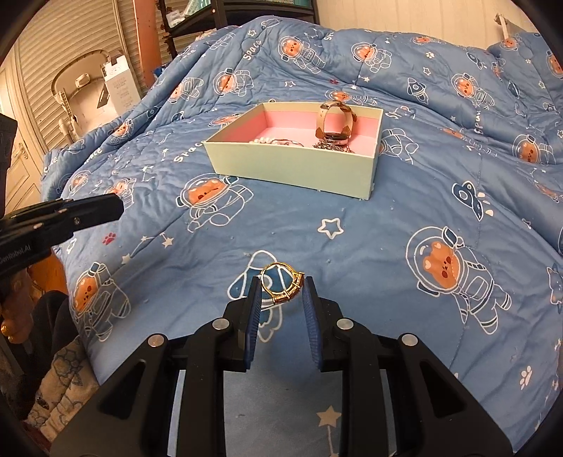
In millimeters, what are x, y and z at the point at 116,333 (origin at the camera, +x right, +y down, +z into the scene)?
(-138, 89, 126)

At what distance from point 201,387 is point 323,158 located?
0.188 m

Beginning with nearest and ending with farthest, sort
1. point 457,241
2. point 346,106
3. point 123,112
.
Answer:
point 457,241 → point 346,106 → point 123,112

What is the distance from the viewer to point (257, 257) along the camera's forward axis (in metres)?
0.170

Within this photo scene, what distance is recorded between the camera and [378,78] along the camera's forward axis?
14.68 inches

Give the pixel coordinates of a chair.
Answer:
[98, 91]

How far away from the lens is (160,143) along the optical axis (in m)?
0.393

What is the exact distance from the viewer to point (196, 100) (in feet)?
1.528

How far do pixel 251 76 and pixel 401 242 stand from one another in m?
0.524

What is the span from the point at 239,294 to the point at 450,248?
182 mm

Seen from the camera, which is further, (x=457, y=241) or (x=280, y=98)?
(x=280, y=98)

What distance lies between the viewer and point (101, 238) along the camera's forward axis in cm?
20.6

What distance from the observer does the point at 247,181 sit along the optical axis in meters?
0.250

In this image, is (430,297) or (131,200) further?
(131,200)

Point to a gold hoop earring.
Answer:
[283,287]

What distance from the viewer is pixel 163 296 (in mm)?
150

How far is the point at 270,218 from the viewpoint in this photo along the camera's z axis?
198mm

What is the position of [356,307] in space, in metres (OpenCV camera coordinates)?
(0.050, 0.054, 0.131)

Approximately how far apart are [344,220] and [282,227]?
5.5 cm
